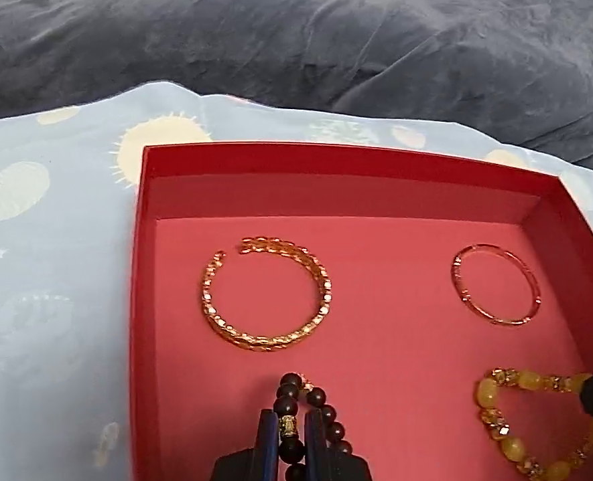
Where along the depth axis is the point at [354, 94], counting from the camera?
About 70.1 cm.
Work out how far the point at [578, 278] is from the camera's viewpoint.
About 20.6 cm.
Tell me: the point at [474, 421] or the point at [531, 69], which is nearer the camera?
The point at [474, 421].
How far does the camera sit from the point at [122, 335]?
About 16.2 cm.
